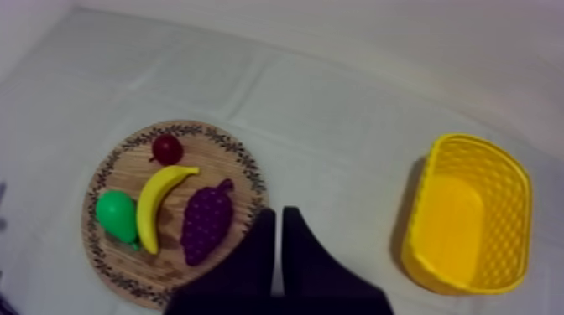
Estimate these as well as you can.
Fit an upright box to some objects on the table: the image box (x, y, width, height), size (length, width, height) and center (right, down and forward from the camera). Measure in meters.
- yellow plastic basket: [401, 134, 131, 161]; [0.226, 0.192, 0.110]; [0.258, 0.091, 0.406] m

